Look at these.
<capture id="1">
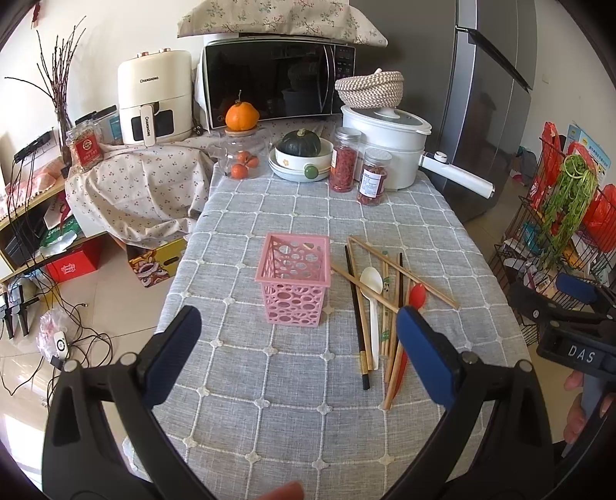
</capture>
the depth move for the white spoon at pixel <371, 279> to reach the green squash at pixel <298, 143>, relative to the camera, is farther
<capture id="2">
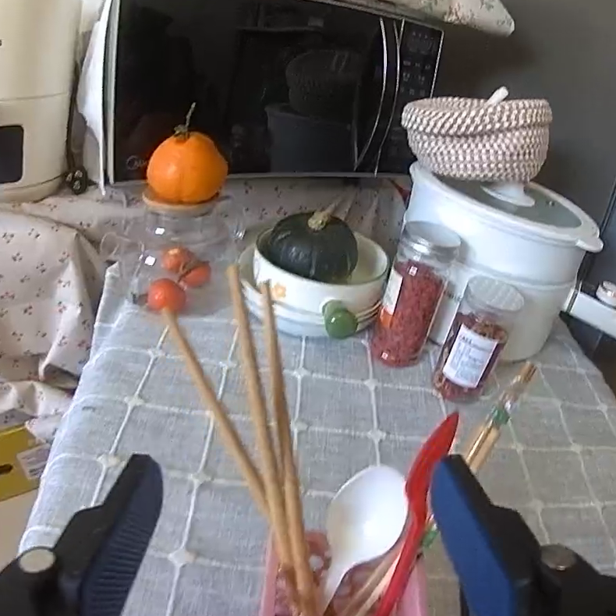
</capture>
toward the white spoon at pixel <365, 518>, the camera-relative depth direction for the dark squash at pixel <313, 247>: closer
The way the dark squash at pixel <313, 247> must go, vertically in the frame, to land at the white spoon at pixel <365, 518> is down.
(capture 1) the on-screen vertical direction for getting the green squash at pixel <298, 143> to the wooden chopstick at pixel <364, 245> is down
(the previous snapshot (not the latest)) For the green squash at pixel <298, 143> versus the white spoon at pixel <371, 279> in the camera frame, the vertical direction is up.
